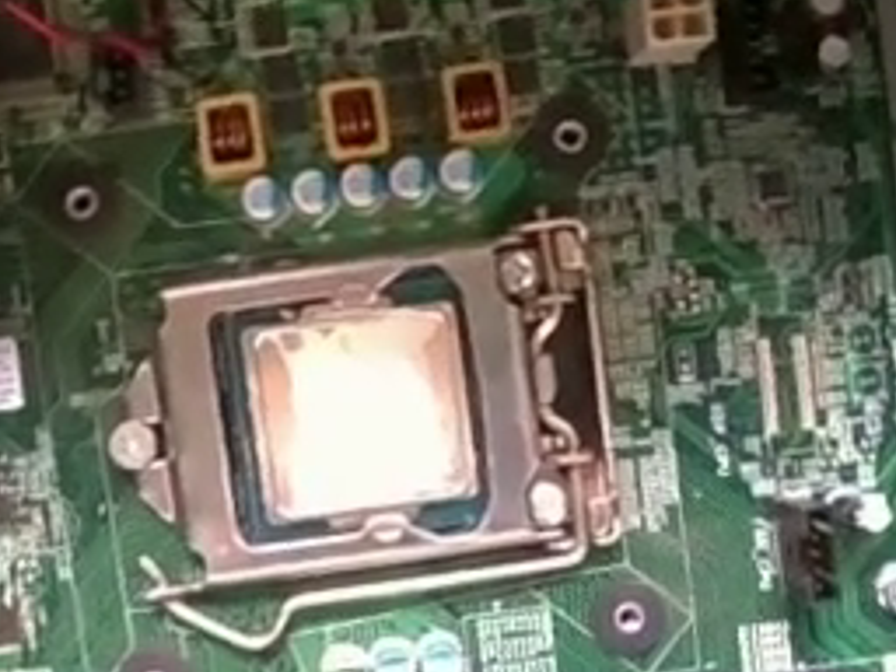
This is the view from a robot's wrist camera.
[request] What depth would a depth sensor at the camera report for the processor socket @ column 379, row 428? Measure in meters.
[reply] 0.210 m
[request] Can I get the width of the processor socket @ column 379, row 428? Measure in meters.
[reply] 0.051 m
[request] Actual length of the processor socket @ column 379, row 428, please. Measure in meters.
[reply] 0.073 m
